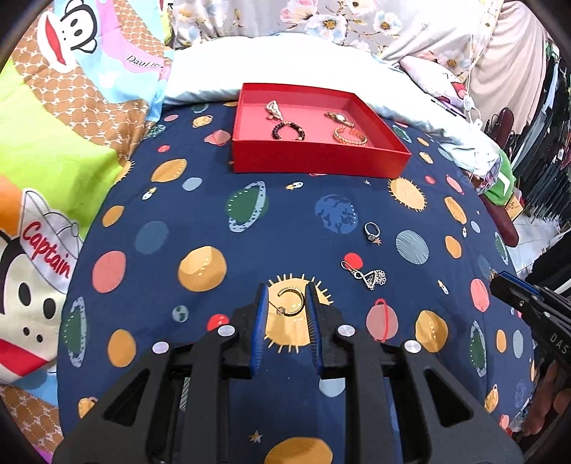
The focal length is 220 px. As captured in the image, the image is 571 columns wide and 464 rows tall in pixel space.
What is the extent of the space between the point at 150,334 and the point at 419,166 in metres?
0.463

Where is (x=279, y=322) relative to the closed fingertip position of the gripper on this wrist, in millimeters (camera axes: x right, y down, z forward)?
(-4, 40, 41)

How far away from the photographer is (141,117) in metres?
0.288

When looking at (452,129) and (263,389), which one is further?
(452,129)

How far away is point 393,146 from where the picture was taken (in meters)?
0.296

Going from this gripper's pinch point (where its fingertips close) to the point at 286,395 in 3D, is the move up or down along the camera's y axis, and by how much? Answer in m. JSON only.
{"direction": "down", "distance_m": 0.092}

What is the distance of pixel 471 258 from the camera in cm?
23.4

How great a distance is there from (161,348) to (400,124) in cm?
60.2

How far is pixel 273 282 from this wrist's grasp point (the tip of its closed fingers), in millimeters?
63

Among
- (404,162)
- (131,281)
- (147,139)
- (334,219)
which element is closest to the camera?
(131,281)

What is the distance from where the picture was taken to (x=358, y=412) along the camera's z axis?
4.0 cm

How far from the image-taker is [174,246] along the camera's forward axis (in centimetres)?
19.8

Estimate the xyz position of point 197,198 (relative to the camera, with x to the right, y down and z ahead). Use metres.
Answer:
(-0.101, -0.038, 0.236)

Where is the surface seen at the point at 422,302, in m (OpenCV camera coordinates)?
(0.146, 0.075, 0.192)

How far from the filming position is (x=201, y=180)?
254 mm

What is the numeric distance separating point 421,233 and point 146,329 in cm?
32.3

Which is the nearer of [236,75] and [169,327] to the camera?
[169,327]

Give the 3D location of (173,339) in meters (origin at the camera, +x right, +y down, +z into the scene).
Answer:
(-0.092, 0.089, 0.149)

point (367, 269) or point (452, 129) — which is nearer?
point (367, 269)

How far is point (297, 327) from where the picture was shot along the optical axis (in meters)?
0.170

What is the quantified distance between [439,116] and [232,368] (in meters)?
0.835

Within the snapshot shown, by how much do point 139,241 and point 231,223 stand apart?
104mm

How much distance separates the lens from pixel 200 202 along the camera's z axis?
9.19 inches

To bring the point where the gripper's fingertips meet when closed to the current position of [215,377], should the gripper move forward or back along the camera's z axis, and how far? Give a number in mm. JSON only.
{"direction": "back", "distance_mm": 78}

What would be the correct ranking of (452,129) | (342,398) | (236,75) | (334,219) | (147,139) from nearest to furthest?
(342,398)
(334,219)
(147,139)
(236,75)
(452,129)

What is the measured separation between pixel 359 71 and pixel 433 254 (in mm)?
791

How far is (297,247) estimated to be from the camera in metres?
0.214
